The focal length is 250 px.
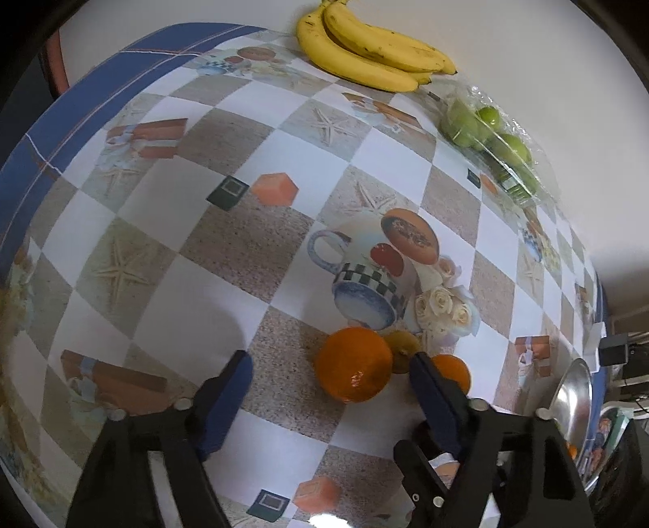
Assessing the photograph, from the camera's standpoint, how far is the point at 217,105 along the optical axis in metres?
0.161

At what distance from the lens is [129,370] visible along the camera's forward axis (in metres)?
0.104

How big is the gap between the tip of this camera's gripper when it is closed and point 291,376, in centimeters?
2.6

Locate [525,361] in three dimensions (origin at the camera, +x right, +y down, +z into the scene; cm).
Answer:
(19.7, 7.6, 18.4)

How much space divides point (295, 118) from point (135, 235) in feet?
0.507

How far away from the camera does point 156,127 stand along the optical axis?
142 millimetres

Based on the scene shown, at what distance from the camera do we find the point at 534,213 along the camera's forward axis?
10.19 inches

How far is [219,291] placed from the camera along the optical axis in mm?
131

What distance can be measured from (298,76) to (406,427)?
33.3cm

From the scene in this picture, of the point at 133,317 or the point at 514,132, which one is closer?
the point at 133,317

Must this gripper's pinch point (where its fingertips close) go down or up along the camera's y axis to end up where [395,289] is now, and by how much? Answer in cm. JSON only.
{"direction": "up", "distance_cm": 3.2}

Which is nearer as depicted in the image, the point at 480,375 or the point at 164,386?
the point at 164,386

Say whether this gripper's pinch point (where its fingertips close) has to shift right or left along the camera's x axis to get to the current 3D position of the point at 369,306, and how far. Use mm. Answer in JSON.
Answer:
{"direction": "right", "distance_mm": 25}

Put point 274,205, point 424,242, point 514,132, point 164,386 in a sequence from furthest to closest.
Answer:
point 514,132
point 424,242
point 274,205
point 164,386

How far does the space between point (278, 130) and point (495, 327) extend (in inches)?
9.64

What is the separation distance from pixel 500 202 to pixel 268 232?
0.256 metres

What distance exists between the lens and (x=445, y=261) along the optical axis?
0.179 meters

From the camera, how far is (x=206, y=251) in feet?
0.440

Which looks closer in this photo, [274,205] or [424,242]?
[274,205]

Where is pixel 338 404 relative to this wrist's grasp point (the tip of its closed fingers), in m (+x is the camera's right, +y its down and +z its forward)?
(0.006, 0.034, 0.003)

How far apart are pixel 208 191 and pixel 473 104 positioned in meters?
0.342

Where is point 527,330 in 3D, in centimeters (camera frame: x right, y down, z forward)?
(20.2, 4.6, 19.3)

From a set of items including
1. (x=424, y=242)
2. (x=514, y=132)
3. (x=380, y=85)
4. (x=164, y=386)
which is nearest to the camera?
(x=164, y=386)

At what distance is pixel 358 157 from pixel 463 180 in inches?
4.68

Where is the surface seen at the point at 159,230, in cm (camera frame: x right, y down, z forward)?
(-10.7, -3.5, 12.8)

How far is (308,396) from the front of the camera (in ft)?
0.428

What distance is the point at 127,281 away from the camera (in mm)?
116
